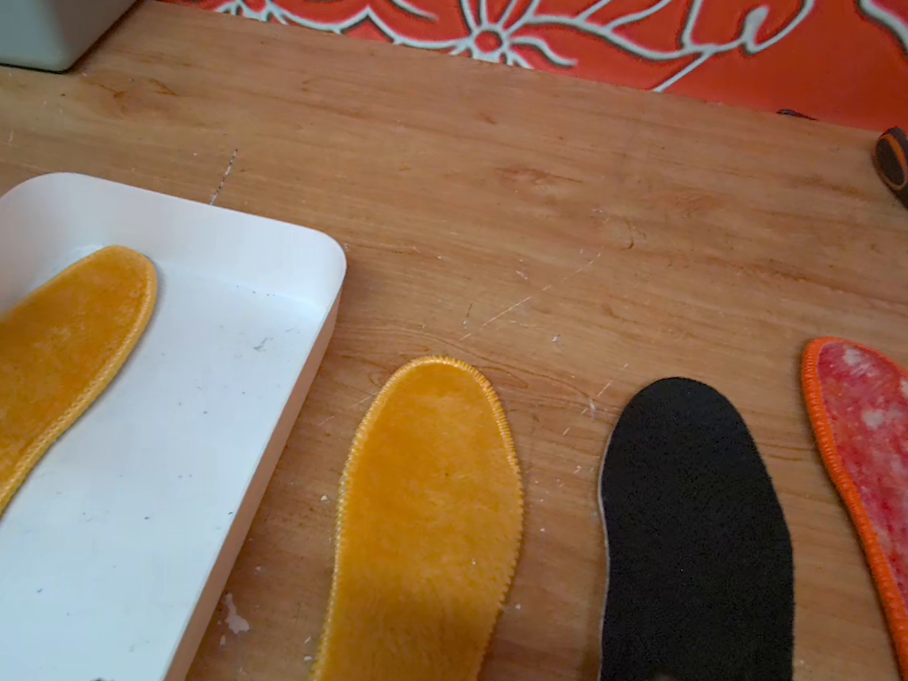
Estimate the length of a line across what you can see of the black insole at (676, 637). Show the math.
Real size ≈ 7.3 cm
Opposite edges: (602, 633), (793, 645)
Apparent size = √((793 - 602)² + (645 - 633)²) = 191 px
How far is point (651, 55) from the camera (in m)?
0.476
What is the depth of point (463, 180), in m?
0.381
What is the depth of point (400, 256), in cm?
33.2
